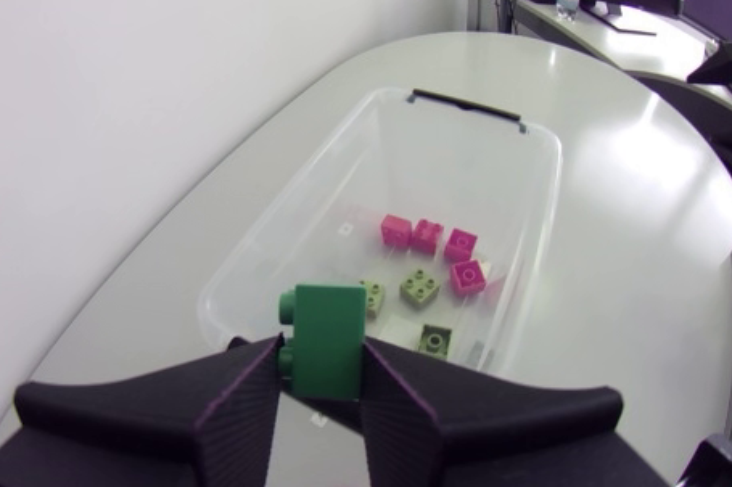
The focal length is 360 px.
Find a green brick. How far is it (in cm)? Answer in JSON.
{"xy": [320, 307], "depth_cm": 10.2}
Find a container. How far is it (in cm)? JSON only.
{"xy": [441, 163], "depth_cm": 35.9}
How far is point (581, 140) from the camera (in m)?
0.49
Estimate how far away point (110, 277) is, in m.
0.50
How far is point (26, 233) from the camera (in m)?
0.36
